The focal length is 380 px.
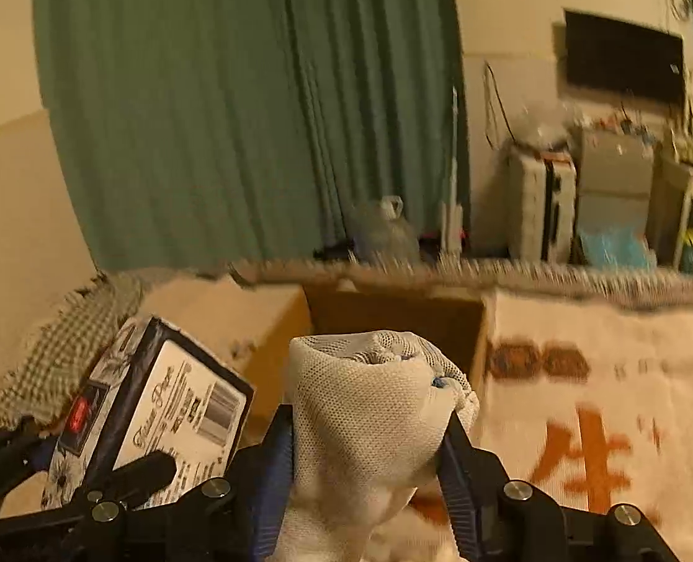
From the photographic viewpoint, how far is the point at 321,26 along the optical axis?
1858 millimetres

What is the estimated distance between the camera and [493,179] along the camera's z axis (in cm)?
198.7

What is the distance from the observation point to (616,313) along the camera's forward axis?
1.541 ft

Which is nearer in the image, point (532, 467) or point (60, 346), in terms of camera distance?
point (532, 467)

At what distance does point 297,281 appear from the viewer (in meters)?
0.68

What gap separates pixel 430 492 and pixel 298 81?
2.19m

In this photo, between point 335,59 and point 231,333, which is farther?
point 335,59

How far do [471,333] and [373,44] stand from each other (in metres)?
2.02

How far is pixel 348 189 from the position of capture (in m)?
2.32

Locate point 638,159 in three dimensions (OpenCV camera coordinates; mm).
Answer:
(1335, -608, 1335)

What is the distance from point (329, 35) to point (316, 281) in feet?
6.17

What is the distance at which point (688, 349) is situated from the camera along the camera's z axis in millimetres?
362

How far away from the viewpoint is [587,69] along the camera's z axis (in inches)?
57.86

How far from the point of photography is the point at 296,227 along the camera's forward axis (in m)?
2.09

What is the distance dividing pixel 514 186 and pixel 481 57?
74.4 centimetres

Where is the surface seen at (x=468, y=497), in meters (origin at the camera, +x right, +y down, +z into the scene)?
(0.027, 0.048, 0.072)

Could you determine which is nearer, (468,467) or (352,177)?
(468,467)

